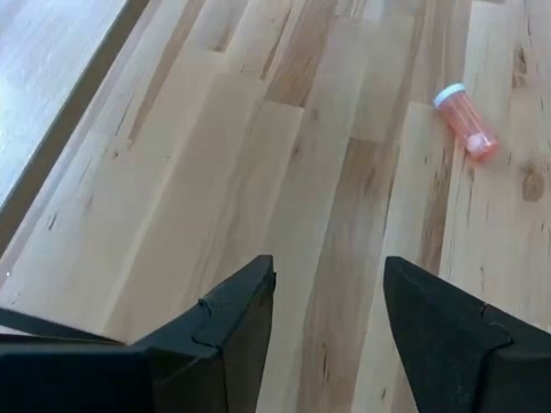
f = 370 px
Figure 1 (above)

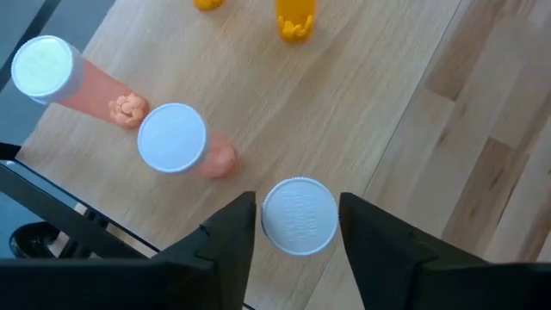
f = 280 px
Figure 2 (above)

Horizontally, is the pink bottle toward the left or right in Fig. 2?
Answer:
left
